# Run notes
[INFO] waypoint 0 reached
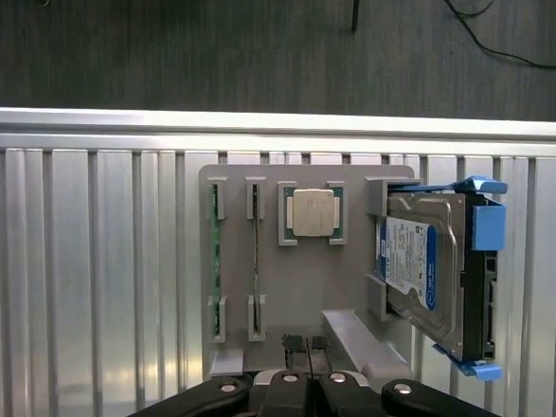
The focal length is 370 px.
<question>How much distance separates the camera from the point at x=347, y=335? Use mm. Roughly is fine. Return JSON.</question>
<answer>{"estimate_mm": 303}</answer>
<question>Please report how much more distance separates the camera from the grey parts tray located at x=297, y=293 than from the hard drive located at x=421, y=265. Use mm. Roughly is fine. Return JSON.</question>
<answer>{"estimate_mm": 95}</answer>
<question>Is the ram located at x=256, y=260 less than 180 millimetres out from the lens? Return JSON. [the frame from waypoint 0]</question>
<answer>{"estimate": false}</answer>
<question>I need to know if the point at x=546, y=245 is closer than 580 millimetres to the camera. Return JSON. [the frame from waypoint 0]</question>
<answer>{"estimate": true}</answer>
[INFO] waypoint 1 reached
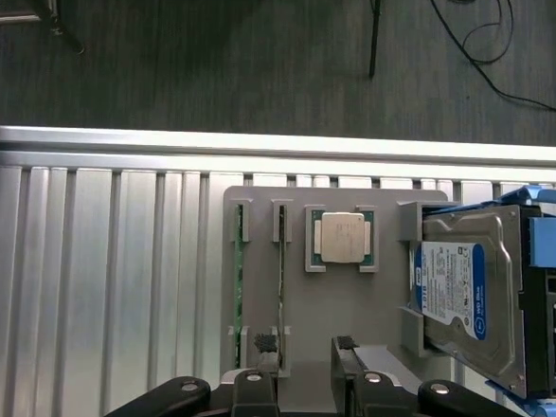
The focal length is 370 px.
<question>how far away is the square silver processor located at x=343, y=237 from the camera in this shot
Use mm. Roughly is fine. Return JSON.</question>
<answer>{"estimate_mm": 324}</answer>
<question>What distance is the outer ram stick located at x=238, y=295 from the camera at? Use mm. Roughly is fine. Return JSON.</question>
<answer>{"estimate_mm": 315}</answer>
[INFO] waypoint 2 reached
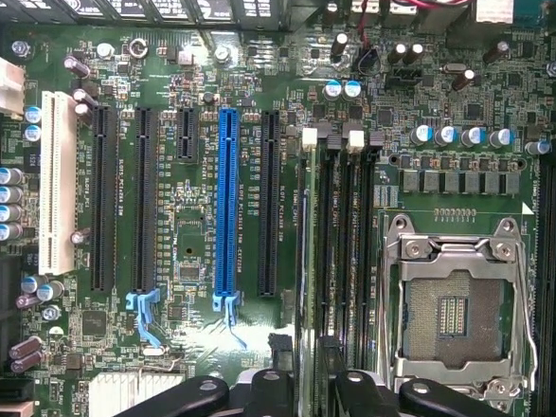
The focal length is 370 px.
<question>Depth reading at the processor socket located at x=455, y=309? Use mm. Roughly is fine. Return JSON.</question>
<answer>{"estimate_mm": 187}</answer>
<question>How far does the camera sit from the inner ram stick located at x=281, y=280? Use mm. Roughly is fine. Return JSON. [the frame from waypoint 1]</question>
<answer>{"estimate_mm": 321}</answer>
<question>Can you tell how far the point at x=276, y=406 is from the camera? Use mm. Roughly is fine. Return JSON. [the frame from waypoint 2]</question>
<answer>{"estimate_mm": 85}</answer>
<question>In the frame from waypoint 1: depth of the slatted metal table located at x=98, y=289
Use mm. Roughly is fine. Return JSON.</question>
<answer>{"estimate_mm": 332}</answer>
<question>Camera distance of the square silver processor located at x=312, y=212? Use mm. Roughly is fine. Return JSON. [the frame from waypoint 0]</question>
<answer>{"estimate_mm": 343}</answer>
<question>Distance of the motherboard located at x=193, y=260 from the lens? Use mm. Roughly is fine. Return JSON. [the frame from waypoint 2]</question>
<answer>{"estimate_mm": 190}</answer>
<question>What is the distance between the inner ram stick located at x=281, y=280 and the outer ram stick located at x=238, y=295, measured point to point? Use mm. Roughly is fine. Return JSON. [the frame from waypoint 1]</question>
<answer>{"estimate_mm": 39}</answer>
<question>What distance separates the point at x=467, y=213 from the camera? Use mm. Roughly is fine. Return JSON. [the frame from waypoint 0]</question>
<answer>{"estimate_mm": 215}</answer>
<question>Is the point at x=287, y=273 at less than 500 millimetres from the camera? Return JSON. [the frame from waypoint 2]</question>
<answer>{"estimate": true}</answer>
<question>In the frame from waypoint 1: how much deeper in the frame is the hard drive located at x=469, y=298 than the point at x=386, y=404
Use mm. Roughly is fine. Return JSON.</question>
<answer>{"estimate_mm": 150}</answer>
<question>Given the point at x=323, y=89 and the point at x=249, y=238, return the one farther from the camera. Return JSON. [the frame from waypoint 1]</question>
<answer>{"estimate": "point at x=323, y=89"}</answer>
